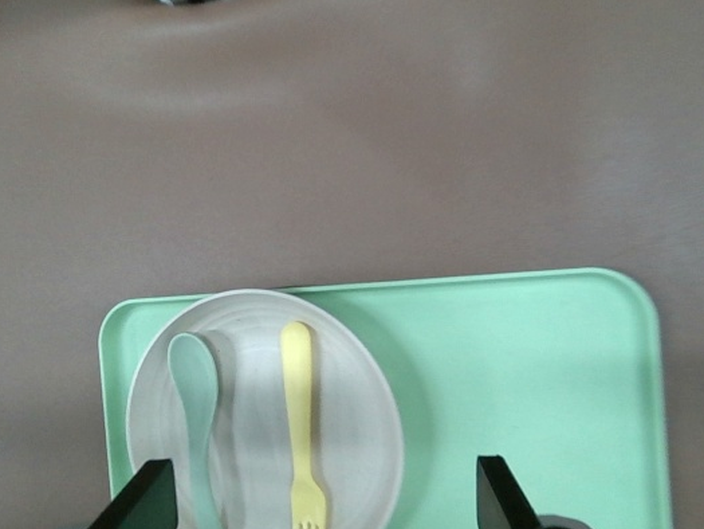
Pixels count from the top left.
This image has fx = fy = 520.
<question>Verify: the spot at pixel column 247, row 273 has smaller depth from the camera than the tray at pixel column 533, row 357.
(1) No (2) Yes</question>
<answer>1</answer>
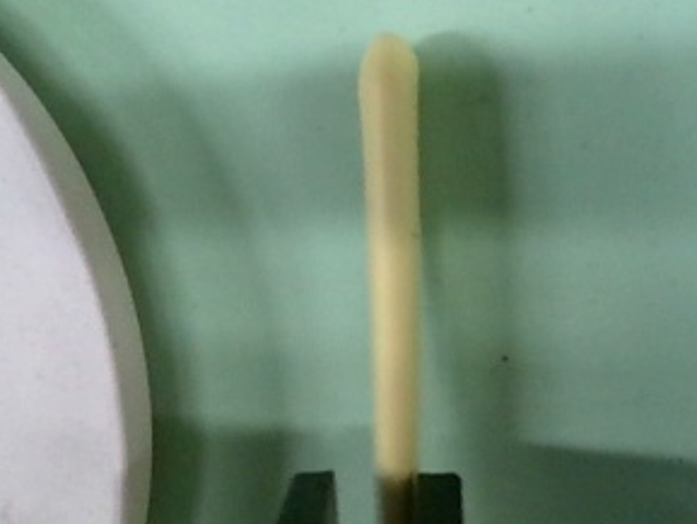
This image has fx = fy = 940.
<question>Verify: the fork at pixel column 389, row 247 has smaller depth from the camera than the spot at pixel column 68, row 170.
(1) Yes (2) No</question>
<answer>1</answer>
